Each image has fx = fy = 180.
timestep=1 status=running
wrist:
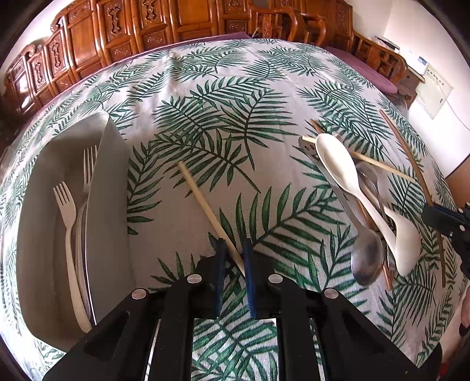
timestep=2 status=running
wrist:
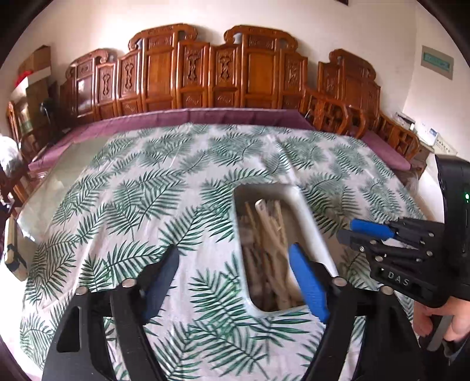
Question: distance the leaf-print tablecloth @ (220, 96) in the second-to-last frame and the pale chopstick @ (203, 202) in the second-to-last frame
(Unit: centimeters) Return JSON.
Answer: {"estimate_cm": 15.4}

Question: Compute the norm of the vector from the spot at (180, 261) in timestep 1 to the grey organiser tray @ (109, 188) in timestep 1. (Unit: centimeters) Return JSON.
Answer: {"estimate_cm": 8.0}

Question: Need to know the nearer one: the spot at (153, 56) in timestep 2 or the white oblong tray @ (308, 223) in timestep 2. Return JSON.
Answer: {"estimate": "white oblong tray @ (308, 223) in timestep 2"}

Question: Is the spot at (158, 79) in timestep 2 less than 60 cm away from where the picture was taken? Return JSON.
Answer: {"estimate": false}

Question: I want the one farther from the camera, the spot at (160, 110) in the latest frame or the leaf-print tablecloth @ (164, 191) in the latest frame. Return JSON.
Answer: {"estimate": "spot at (160, 110) in the latest frame"}

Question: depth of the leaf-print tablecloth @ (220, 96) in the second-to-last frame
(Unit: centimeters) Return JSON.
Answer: {"estimate_cm": 21.2}

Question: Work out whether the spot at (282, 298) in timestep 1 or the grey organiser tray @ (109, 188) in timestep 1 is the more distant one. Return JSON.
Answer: {"estimate": "grey organiser tray @ (109, 188) in timestep 1"}

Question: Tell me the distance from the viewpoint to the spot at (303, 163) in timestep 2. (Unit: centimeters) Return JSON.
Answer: {"estimate_cm": 47.1}

